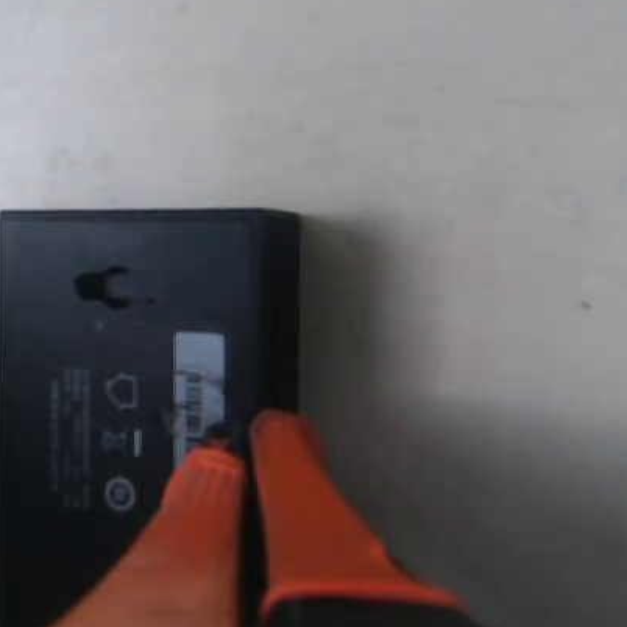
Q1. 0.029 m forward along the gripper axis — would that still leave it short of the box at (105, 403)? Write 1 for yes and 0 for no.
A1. 0

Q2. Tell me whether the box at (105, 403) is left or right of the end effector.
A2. Left.

